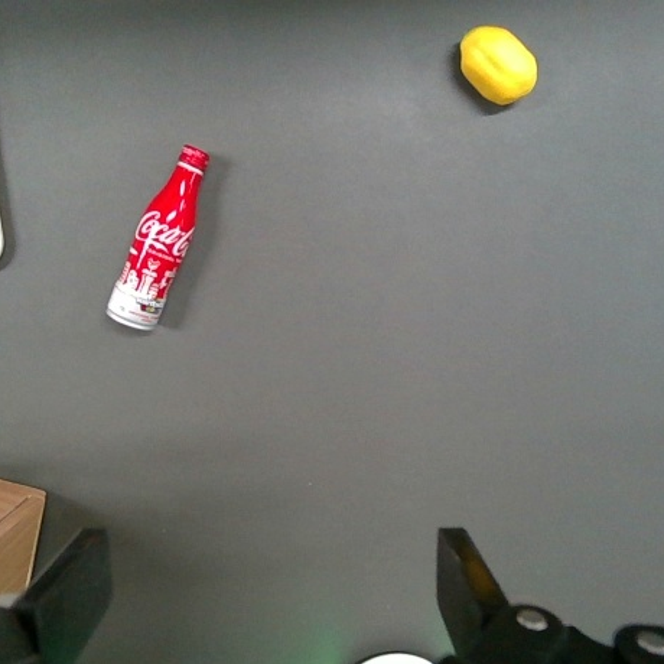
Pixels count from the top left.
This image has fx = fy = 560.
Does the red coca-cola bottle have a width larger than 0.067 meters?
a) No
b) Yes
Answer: a) No
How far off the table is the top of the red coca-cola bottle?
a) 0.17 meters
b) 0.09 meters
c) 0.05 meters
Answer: c) 0.05 meters
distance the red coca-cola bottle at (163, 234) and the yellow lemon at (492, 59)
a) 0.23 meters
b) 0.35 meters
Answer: b) 0.35 meters
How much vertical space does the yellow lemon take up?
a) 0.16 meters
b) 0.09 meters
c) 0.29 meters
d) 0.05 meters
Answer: d) 0.05 meters
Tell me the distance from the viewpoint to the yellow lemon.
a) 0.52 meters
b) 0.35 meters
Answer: a) 0.52 meters
